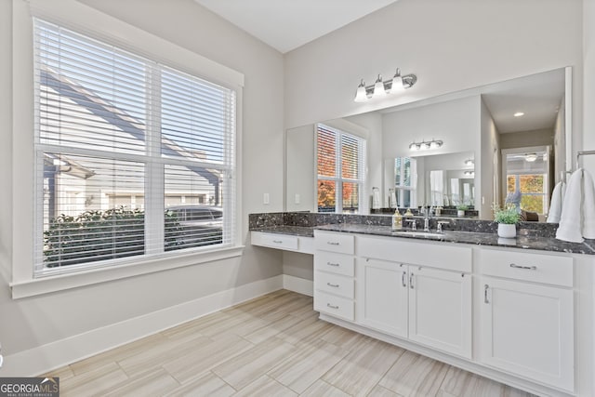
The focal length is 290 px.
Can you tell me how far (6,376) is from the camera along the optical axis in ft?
5.71

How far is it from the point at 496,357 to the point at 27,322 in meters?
2.91

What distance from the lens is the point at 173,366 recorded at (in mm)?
1966

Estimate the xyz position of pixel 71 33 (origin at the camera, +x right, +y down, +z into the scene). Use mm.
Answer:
(-1551, -1134, 1991)

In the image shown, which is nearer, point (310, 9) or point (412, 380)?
point (412, 380)

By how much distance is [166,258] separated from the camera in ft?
8.17

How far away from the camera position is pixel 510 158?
7.31ft

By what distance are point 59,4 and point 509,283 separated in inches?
131

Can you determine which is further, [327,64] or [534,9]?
[327,64]

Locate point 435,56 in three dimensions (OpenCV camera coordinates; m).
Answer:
(1.18, -1.21, 2.47)

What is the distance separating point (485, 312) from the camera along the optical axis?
1.79 metres

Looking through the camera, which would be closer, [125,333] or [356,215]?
[125,333]

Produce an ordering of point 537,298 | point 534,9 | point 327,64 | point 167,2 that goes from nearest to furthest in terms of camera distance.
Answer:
point 537,298 < point 534,9 < point 167,2 < point 327,64

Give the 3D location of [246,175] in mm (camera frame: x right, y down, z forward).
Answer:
(-555, -255, 3184)

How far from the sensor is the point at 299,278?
3.50 m

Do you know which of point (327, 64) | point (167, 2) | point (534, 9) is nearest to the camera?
point (534, 9)

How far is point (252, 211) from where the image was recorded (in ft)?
10.7

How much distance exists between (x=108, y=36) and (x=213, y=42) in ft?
3.20

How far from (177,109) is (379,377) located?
2615mm

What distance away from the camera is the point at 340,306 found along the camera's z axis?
97.8 inches

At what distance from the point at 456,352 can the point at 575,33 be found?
225 centimetres

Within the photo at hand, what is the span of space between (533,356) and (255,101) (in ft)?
10.3

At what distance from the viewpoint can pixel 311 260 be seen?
11.1 feet
